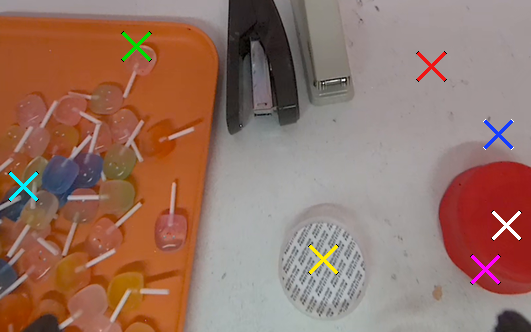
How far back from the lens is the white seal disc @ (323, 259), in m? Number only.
0.294
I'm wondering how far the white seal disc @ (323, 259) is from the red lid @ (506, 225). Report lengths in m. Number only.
0.110
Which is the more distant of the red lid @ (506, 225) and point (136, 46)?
point (136, 46)
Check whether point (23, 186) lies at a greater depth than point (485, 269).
yes
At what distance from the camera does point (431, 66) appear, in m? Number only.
0.321
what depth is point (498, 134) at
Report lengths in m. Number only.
0.303
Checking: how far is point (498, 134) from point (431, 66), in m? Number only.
0.064
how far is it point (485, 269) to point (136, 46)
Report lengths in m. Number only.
0.282
